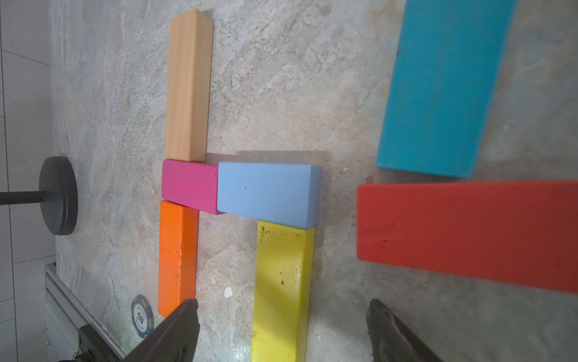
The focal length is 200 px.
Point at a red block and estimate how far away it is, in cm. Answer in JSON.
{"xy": [466, 231], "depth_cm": 6.7}
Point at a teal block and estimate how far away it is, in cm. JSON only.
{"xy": [438, 87], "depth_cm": 7.0}
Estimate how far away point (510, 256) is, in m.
0.06
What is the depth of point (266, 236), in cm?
10.9
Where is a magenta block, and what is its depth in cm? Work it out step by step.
Position in the image: (189, 185)
Edges: (191, 207), (196, 162)
Apparent size = sqrt((196 - 191)^2 + (207 - 162)^2) = 45 px
Real size ≈ 2.9 cm
Depth = focal length * real size / apparent size = 200 * 2.9 / 45 = 12.9 cm
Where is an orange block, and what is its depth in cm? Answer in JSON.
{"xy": [178, 253], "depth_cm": 15.0}
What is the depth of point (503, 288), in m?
0.07
